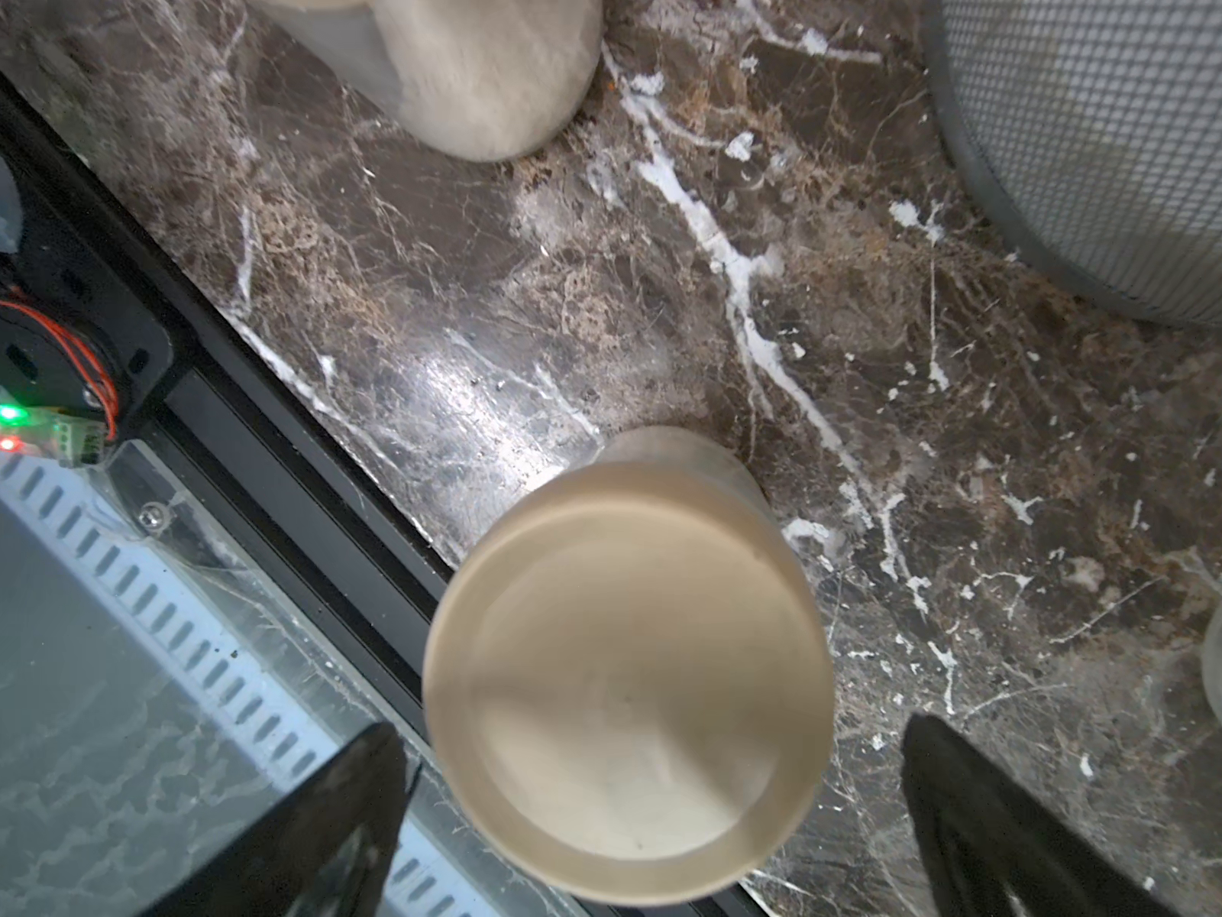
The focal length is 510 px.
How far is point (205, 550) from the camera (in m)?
0.221
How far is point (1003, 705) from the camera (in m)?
0.207
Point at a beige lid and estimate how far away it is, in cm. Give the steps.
Location: (628, 689)
Endpoints: (435, 749), (819, 624)
Span in pixels = sqrt((819 - 435)**2 + (749 - 624)**2) = 404 px
Physical span ~ 7.9 cm
Distance = focal length * physical span / span in pixels = 510 * 7.9 / 404 = 10.0 cm
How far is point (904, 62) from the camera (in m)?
0.178
